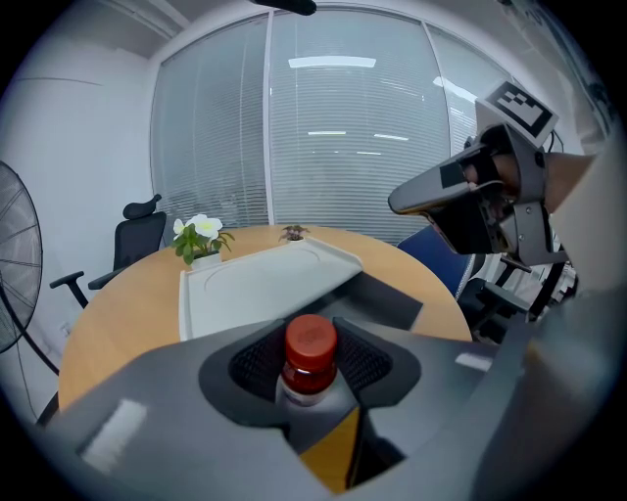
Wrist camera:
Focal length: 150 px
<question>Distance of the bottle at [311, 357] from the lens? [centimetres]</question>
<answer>approx. 7.4 centimetres</answer>
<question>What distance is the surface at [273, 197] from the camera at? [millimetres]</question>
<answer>approx. 823 millimetres</answer>
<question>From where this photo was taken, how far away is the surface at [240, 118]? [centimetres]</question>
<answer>approx. 65.9 centimetres</answer>
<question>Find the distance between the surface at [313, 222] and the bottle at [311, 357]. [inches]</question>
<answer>approx. 32.6 inches</answer>
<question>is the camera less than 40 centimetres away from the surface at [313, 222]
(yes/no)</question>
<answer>no</answer>
